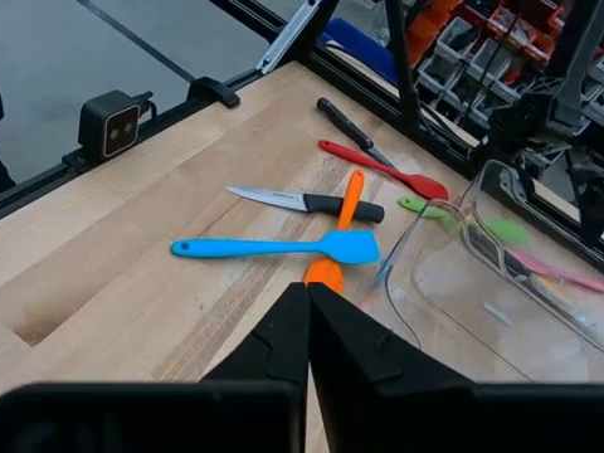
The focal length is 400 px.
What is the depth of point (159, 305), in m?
0.303
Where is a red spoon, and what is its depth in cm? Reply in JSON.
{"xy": [427, 186], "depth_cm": 58.8}
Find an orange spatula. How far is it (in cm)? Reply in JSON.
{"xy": [322, 272], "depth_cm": 38.7}
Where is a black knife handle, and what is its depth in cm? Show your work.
Pixel: (340, 120)
Edge pixels: (318, 100), (369, 147)
Size in pixels = sqrt((369 - 318)^2 + (147 - 100)^2) = 69 px
Physical size ≈ 10.5 cm
Depth = focal length * physical size / size in pixels = 400 * 10.5 / 69 = 60.9 cm
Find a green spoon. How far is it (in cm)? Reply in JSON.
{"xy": [510, 232], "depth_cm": 60.7}
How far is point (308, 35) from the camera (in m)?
0.666
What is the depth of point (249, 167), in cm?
45.6
